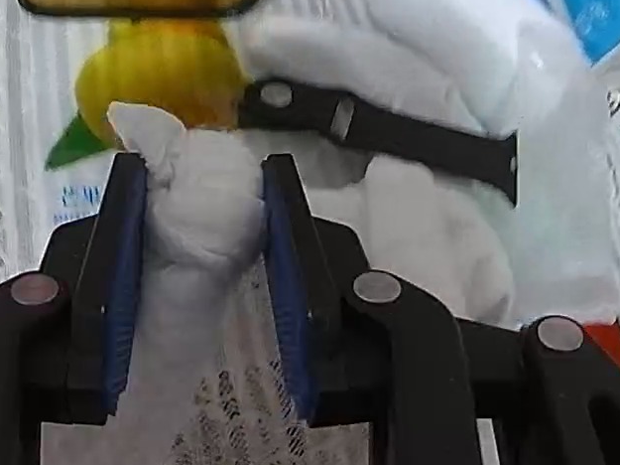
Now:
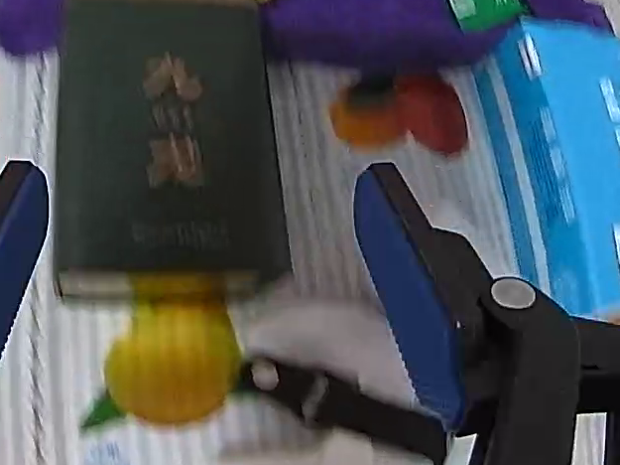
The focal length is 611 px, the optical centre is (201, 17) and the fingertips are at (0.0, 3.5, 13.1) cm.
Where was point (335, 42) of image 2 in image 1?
out of view
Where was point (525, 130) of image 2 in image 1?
out of view
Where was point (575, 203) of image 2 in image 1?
out of view
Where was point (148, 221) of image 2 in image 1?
out of view
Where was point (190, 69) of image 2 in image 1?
out of view
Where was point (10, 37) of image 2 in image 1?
out of view
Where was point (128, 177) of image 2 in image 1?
out of view
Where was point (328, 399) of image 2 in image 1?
[360, 119]
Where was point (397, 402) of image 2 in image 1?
[443, 122]
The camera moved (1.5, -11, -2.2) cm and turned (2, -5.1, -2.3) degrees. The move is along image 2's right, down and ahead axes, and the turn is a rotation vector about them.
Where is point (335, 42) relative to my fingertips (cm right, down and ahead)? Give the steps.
Same point in image 1: out of view, so can't triangulate
Depth ≈ 29.4 cm
Right of the camera ≈ 6.6 cm
Down from the camera ≈ 1.2 cm
From the fingertips = (right, down, depth) − fingertips = (6.6, 1.2, 29.4) − (0.0, 3.5, 13.1) = (6.6, -2.3, 16.3) cm
Between the fingers? no
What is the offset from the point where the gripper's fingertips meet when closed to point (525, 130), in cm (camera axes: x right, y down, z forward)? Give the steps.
Same point in image 1: out of view, so can't triangulate
Depth ≈ 27.8 cm
Right of the camera ≈ 16.6 cm
Down from the camera ≈ 5.8 cm
From the fingertips = (right, down, depth) − fingertips = (16.6, 5.8, 27.8) − (0.0, 3.5, 13.1) = (16.6, 2.3, 14.7) cm
Between the fingers? no
